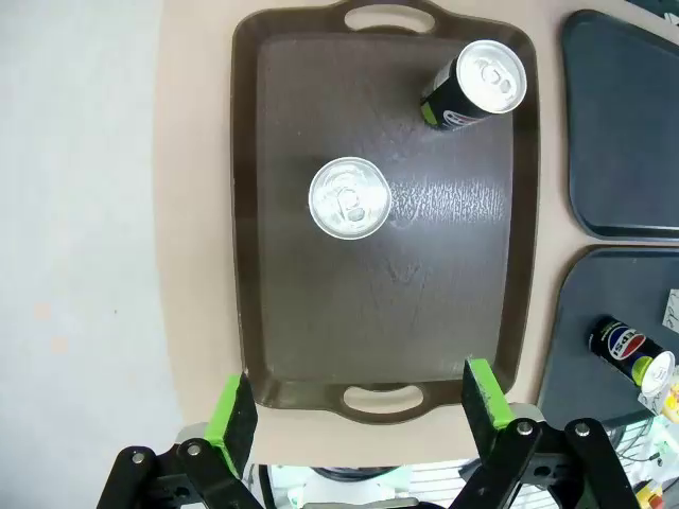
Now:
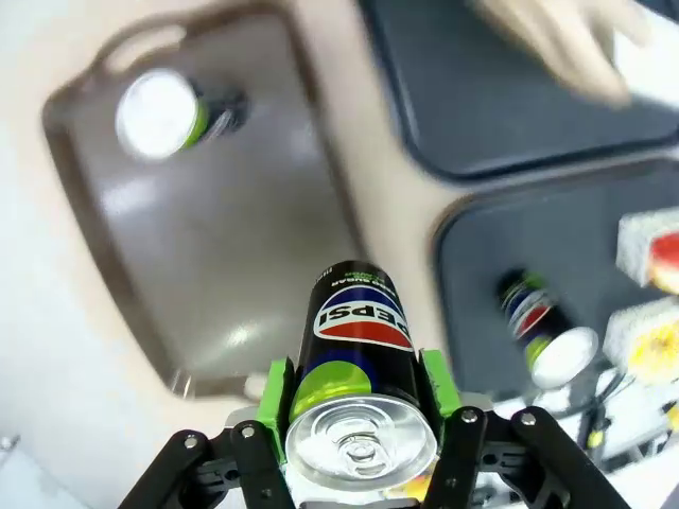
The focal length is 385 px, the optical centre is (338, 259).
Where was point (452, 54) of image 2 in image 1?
[603, 136]
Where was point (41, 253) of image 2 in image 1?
[129, 189]
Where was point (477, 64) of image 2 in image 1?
[615, 148]
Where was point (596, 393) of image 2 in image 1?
hidden
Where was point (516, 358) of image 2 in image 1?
[582, 398]
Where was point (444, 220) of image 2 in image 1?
[569, 262]
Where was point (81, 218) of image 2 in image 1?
[232, 158]
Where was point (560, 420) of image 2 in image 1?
hidden
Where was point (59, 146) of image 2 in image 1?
[236, 73]
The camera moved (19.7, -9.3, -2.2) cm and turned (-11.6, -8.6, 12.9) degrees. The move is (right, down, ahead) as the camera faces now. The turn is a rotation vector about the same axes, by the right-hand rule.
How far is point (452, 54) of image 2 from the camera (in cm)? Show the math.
Same point in image 1: (603, 136)
Lens distortion: too large to triangulate
Depth by eye ≈ 27.5 cm
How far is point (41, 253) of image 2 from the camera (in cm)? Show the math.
Same point in image 1: (129, 189)
Lens distortion: too large to triangulate
Depth by eye ≈ 38.6 cm
